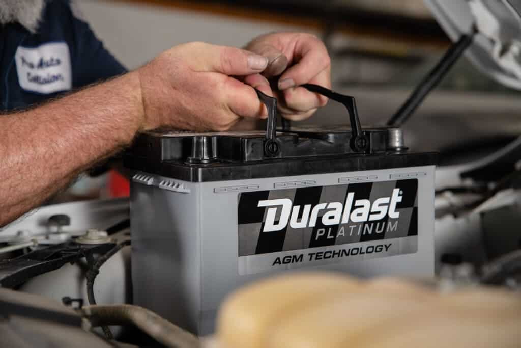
Find the depth of the black battery top at [273, 150]. Answer in millimetres. 987
